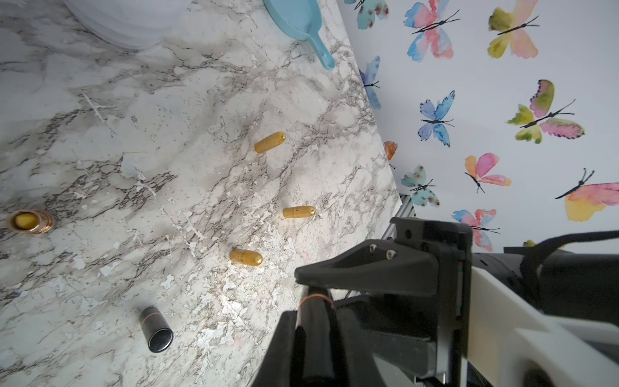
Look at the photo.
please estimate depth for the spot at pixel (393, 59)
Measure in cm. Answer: 62.8cm
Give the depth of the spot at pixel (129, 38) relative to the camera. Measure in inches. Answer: 9.3in
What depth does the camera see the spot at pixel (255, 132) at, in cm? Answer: 37.2cm
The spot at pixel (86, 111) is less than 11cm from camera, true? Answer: no
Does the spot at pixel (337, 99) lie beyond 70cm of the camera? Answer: no
